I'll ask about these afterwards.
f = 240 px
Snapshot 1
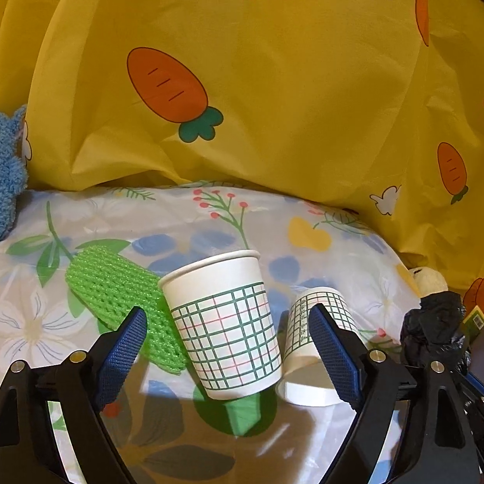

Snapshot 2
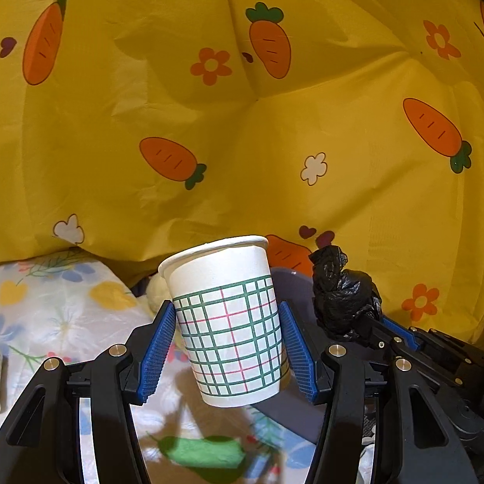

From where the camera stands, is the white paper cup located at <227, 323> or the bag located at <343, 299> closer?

The white paper cup.

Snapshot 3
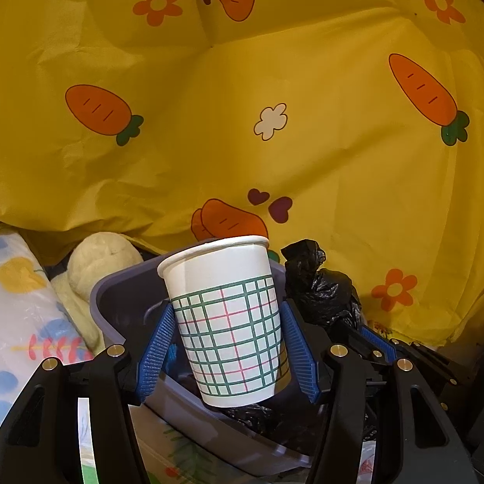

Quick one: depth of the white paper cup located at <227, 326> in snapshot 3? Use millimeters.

95 mm.

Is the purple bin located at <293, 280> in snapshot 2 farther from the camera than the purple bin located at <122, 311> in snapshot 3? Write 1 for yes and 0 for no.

1

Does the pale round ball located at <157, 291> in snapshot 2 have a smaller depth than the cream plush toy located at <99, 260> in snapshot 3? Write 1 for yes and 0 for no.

0

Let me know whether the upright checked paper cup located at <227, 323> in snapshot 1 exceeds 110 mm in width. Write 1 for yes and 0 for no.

0

